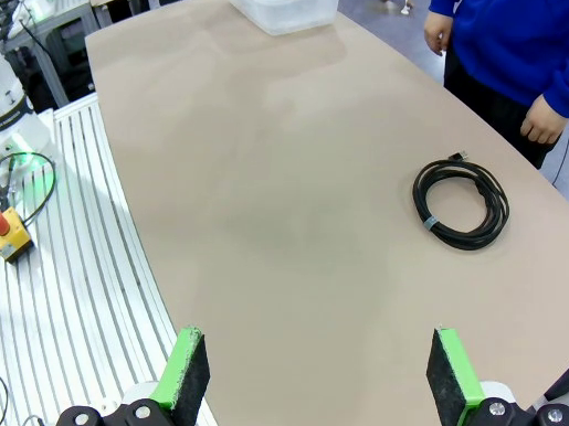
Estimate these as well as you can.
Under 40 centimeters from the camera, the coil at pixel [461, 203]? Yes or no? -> no
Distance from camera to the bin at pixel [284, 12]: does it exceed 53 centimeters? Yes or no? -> yes
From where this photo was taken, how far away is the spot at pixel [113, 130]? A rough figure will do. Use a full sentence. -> In this image, the depth of the spot at pixel [113, 130] is roughly 67 centimeters.
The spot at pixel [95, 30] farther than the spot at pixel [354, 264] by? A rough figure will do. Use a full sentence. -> Depth-wise, the spot at pixel [95, 30] exceeds the spot at pixel [354, 264] by 119 centimeters.
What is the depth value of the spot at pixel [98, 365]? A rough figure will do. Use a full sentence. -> The camera is separated from the spot at pixel [98, 365] by 55 centimeters.
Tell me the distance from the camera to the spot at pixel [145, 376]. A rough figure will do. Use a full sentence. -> The depth of the spot at pixel [145, 376] is 54 centimeters.
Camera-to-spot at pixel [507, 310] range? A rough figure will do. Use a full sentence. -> The spot at pixel [507, 310] is at a depth of 43 centimeters.
